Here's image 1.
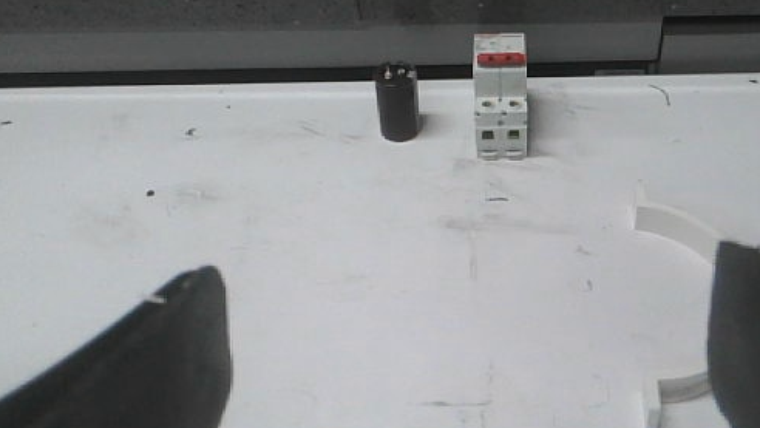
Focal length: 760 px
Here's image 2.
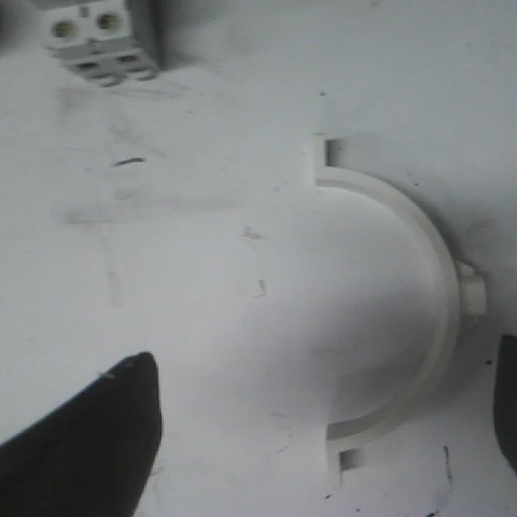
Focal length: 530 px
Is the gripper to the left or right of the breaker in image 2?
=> Right.
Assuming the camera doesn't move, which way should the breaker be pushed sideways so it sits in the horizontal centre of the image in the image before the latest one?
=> Left.
